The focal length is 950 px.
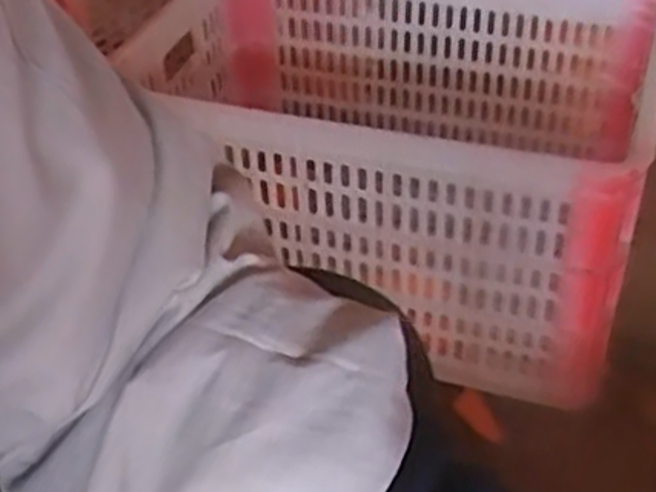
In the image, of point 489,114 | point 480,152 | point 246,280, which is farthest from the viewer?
point 489,114

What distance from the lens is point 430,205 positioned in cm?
84.6

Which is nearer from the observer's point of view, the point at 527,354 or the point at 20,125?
the point at 20,125

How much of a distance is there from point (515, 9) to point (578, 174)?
380 millimetres

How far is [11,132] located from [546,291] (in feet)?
2.274

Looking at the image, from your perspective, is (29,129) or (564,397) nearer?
(29,129)

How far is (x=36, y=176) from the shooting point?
224 millimetres

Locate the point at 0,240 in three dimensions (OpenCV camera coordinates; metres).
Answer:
(-0.076, -0.001, 0.221)

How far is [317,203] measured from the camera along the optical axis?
2.907 ft

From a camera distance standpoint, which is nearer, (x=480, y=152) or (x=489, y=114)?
(x=480, y=152)

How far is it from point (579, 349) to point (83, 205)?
0.724 m

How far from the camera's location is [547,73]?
114.4 cm

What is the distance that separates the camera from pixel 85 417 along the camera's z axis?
0.943ft

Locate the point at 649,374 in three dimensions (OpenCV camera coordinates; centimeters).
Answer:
(34.9, 13.9, 103.1)

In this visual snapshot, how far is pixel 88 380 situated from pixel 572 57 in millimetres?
951

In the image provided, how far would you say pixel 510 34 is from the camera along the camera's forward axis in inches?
43.75

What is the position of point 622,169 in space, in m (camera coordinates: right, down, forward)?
(0.240, -0.062, 0.772)

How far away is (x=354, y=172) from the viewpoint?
0.863 metres

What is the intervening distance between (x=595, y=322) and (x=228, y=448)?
0.651m

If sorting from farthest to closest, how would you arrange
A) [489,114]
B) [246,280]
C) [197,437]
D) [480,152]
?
[489,114], [480,152], [246,280], [197,437]

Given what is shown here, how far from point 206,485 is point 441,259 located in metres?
0.632

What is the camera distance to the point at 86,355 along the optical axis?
26.5 centimetres

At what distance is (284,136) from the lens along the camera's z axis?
85.9 centimetres
